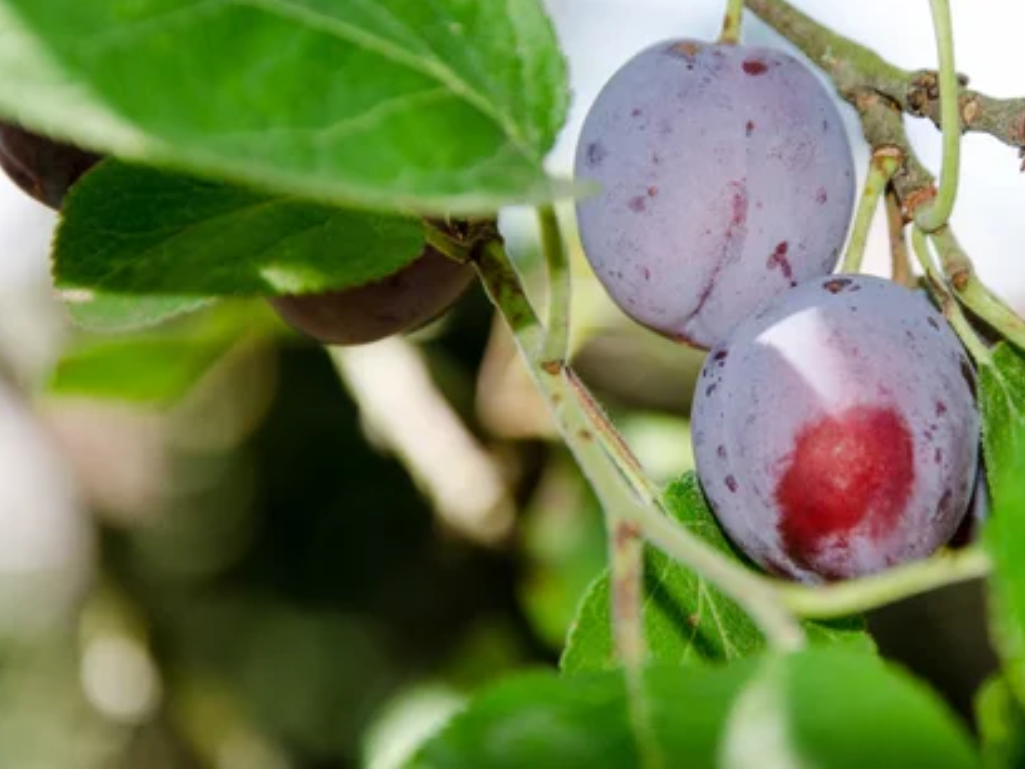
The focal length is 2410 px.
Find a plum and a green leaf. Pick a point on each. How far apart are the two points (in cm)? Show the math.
Plum: pixel (837, 430), depth ≈ 29.2 cm
Green leaf: pixel (217, 239), depth ≈ 32.1 cm
Offset in the image plane ≈ 8.5 cm
Depth offset = 32.1 − 29.2 = 2.9 cm
Distance = √(offset in the image plane² + depth offset²) = √(8.5² + 2.9²) = 9.0 cm
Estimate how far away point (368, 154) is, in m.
0.245
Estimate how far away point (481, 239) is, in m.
0.320
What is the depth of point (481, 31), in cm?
27.5
